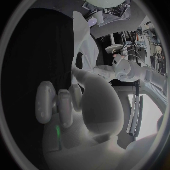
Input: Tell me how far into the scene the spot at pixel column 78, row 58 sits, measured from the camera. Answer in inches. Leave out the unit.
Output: 28.4
